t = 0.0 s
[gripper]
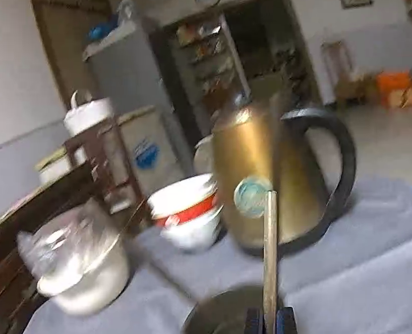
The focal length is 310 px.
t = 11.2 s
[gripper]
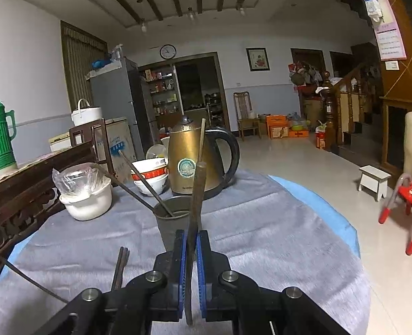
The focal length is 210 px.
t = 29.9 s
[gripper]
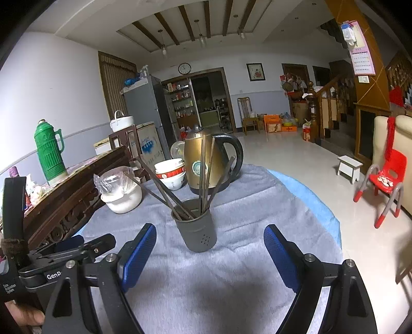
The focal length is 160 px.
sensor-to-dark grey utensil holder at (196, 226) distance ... 0.29m
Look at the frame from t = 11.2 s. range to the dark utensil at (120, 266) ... 0.33m
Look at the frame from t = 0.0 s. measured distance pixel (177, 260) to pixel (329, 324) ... 0.31m
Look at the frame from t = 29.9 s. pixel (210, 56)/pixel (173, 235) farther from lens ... pixel (210, 56)
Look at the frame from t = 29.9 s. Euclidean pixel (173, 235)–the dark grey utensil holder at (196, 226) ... 0.13m
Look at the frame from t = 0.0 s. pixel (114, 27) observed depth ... 2.81m
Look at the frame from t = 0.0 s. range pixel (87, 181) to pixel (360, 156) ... 2.09m
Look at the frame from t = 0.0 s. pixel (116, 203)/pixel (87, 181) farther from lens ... pixel (116, 203)
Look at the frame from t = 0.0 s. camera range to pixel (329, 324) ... 0.26m
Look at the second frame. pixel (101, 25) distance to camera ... 2.67m
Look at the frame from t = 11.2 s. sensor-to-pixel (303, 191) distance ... 0.52m
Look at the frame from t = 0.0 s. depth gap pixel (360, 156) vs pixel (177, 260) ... 1.75m
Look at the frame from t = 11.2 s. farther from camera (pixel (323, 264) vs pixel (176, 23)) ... pixel (176, 23)
